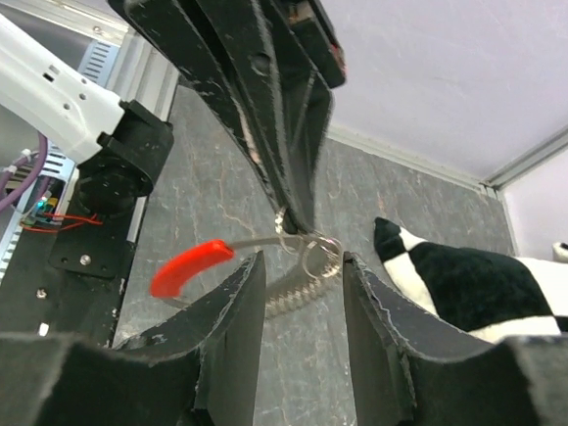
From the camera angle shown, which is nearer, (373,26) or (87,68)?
(87,68)

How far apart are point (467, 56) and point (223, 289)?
0.709m

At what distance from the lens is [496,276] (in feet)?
1.823

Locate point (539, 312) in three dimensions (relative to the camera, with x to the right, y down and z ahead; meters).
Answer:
(0.322, 0.126, 0.513)

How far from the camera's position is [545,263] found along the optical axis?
1.942 ft

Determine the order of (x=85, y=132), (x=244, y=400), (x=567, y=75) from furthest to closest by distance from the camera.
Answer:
1. (x=567, y=75)
2. (x=85, y=132)
3. (x=244, y=400)

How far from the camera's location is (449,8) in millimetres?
610

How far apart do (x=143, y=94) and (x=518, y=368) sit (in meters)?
0.654

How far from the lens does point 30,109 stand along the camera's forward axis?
37.4cm

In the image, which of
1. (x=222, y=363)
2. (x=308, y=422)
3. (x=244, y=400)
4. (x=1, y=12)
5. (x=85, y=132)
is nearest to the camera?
(x=222, y=363)

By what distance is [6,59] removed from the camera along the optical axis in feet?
1.147

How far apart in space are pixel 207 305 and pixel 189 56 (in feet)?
0.388

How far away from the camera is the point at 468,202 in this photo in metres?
0.839

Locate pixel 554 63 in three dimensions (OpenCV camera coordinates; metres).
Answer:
(0.452, -0.250, 0.676)

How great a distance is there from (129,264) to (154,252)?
32 millimetres

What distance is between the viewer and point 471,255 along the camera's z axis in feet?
1.938

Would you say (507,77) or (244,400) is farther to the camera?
(507,77)

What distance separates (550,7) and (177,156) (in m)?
0.584

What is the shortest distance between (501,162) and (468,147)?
97 millimetres

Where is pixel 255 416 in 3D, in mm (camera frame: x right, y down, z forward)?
(-32, 232, 482)

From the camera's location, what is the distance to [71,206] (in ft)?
1.620

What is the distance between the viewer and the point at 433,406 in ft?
0.170
